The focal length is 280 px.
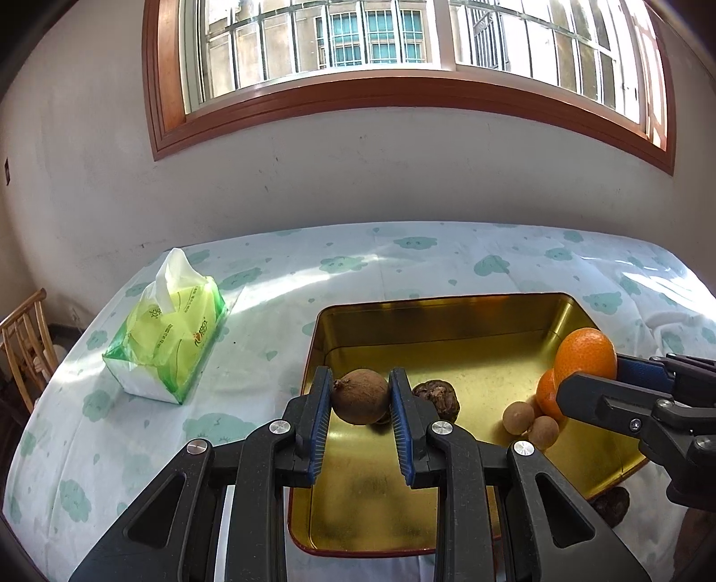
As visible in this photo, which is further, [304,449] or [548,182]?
[548,182]

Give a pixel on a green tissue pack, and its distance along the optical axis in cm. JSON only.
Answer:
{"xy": [165, 340], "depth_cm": 19.8}

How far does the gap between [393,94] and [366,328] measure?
1.556ft

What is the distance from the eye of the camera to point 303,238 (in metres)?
0.449

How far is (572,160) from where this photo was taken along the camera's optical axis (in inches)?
17.08

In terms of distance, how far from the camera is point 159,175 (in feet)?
1.810

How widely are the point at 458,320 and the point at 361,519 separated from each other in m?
0.176

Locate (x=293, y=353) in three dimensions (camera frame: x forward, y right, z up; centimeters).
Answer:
(24.7, -6.1, -4.6)

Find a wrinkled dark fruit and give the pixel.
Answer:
(436, 398)

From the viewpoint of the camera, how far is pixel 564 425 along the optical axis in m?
0.155

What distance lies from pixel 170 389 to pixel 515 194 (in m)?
0.688

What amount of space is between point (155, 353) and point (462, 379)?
260 mm

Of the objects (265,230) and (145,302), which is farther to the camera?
(265,230)

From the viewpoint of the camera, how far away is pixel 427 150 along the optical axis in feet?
1.618

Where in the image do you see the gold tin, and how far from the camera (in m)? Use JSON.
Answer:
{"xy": [447, 308], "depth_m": 0.222}

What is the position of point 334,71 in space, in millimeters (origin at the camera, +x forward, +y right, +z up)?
(479, -59, 548)

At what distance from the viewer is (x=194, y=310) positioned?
0.242 metres

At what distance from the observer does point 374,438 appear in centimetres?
17.6

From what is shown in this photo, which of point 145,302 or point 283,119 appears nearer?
point 145,302

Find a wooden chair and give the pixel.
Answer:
(27, 344)

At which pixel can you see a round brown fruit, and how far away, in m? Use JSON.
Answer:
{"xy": [360, 395], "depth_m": 0.105}

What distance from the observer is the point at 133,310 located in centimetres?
20.5

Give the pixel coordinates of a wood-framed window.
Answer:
(402, 58)
